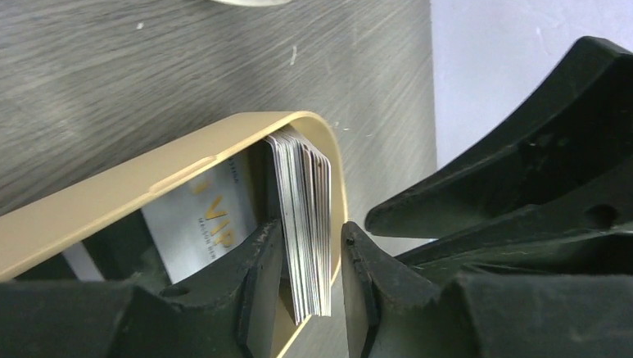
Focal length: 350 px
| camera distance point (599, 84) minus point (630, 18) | -267 millimeters |
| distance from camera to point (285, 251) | 156 millimeters |
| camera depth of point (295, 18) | 216 millimeters |
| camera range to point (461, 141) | 569 millimeters |
